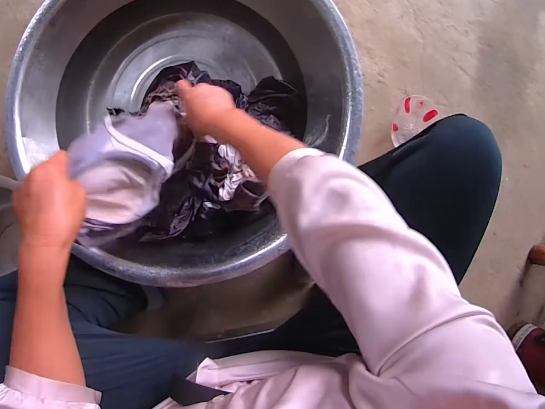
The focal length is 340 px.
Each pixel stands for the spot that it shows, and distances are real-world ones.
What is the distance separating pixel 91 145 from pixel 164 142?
0.135 metres

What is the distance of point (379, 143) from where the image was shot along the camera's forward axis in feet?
2.488

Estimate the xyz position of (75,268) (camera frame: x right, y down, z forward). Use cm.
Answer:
(-31.1, 11.8, 49.0)

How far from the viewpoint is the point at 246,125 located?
0.450 metres

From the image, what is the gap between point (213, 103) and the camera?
50.0 cm

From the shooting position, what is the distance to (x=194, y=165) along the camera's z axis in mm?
598

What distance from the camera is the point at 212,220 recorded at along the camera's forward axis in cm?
63.9

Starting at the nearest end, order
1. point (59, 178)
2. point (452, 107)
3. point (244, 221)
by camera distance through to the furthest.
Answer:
1. point (59, 178)
2. point (244, 221)
3. point (452, 107)

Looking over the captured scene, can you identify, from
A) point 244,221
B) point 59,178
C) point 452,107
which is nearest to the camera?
point 59,178

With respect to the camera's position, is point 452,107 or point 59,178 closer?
point 59,178

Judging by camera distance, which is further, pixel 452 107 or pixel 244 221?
pixel 452 107

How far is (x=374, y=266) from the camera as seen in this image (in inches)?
10.65

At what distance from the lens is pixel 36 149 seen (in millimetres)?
541

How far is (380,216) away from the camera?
30.6 cm

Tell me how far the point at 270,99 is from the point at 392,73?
1.069 ft

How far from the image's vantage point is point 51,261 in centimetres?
25.6

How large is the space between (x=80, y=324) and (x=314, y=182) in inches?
15.14

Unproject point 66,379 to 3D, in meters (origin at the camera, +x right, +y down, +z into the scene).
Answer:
(-0.190, 0.192, 0.271)

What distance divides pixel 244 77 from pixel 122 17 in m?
0.308

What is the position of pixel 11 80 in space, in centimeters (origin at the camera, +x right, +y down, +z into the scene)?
(-49.2, -22.2, 47.8)

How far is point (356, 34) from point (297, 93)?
0.762 ft

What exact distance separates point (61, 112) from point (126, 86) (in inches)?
6.24
